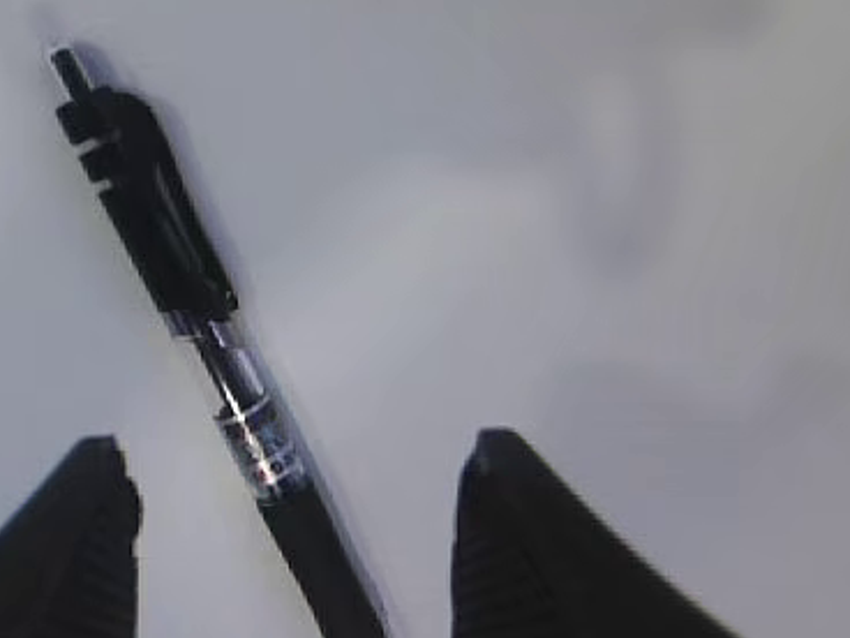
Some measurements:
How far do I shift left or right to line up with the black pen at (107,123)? 3 centimeters to the left.
